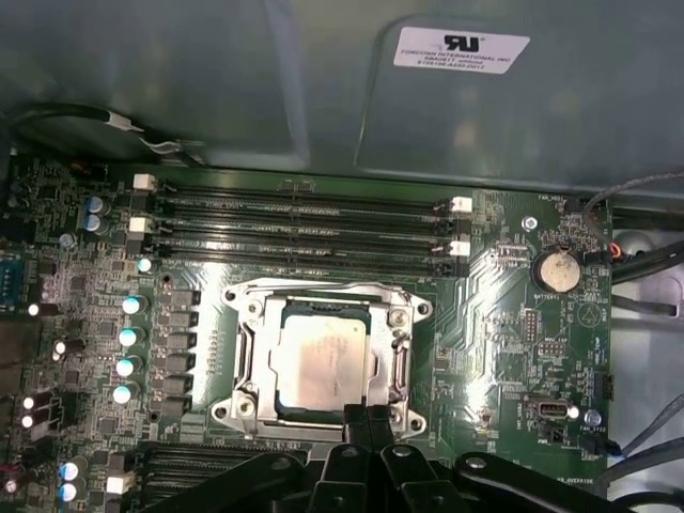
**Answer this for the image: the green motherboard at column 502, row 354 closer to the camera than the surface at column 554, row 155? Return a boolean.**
false

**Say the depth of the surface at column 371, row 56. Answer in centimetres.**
11.0 cm

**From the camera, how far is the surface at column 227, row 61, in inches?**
4.7 in

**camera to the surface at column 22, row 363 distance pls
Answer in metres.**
0.199 m

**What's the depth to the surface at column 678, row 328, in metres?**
0.226 m

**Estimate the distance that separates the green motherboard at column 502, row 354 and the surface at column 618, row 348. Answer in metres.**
0.070 m

